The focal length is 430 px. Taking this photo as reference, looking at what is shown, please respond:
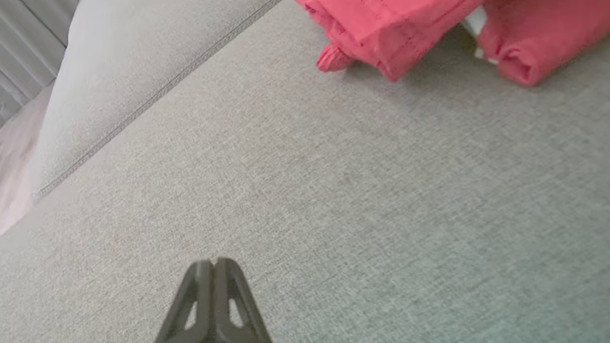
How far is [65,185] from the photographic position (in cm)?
37.5

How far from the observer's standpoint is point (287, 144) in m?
0.235

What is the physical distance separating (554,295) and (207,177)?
171mm

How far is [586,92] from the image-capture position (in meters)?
0.182

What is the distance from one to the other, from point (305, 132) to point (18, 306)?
217 millimetres

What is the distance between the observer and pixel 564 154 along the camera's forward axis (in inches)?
6.59

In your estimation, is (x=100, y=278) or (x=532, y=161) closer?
(x=532, y=161)

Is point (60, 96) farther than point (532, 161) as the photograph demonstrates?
Yes

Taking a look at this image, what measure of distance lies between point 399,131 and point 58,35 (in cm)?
378.3

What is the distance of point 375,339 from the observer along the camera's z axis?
14.5 centimetres

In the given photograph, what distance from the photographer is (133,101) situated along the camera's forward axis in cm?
58.3

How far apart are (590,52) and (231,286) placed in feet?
0.568

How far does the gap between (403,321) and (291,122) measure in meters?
0.133

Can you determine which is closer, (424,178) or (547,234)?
(547,234)

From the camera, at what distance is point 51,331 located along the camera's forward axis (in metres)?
0.213

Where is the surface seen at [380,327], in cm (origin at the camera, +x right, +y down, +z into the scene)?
(2.5, 5.3, 14.8)

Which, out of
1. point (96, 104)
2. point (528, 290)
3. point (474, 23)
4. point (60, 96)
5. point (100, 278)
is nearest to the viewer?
point (528, 290)

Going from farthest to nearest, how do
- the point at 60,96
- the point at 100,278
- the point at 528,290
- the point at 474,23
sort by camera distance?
the point at 60,96, the point at 100,278, the point at 474,23, the point at 528,290

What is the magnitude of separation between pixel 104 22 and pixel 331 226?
1.032m

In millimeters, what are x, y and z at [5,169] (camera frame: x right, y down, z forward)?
(-1741, -41, 2262)

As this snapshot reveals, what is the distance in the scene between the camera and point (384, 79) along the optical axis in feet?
0.780

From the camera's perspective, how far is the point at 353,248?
173 millimetres

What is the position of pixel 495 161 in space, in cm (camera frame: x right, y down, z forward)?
(6.7, -0.3, 17.6)
